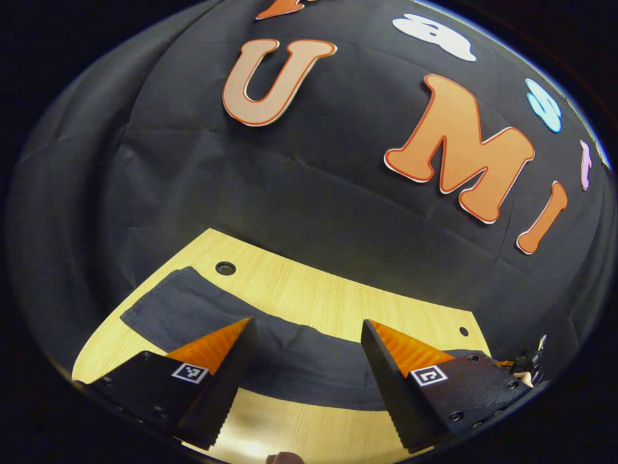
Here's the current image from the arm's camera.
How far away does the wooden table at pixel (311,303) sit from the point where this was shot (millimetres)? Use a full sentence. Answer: In this image, the depth of the wooden table at pixel (311,303) is roughly 524 mm.
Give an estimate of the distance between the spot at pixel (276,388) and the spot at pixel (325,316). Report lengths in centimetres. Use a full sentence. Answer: The direct distance between the spot at pixel (276,388) and the spot at pixel (325,316) works out to 25.8 cm.
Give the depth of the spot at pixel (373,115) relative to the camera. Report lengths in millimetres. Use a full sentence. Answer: From where the picture was taken, the spot at pixel (373,115) is about 352 mm away.
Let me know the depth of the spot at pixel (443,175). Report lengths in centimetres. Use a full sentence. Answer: From the viewpoint of this photo, the spot at pixel (443,175) is 38.0 cm away.
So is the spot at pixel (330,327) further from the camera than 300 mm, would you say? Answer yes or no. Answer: yes
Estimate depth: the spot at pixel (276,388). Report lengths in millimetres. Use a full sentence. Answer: The spot at pixel (276,388) lies at roughly 264 mm from the camera.
